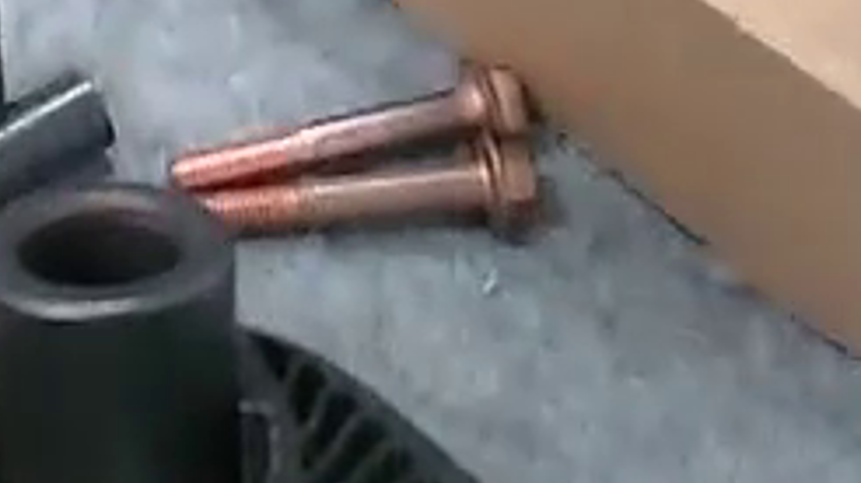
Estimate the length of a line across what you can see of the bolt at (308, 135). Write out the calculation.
Physical span ≈ 6.9 cm
Edge pixels: (180, 159), (524, 95)
Span in pixels = √((524 − 180)² + (159 − 95)²) = 350 px
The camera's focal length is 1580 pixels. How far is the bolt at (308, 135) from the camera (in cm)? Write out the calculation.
Depth = focal length × physical span ÷ span in pixels = 1580 × 6.9 ÷ 350 = 31.1 cm
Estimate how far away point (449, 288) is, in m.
0.308
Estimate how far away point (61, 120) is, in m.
0.303
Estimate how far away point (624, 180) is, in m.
0.321
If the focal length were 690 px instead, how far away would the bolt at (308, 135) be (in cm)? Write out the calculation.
Depth = focal length × physical span ÷ span in pixels = 690 × 6.9 ÷ 350 = 13.6 cm
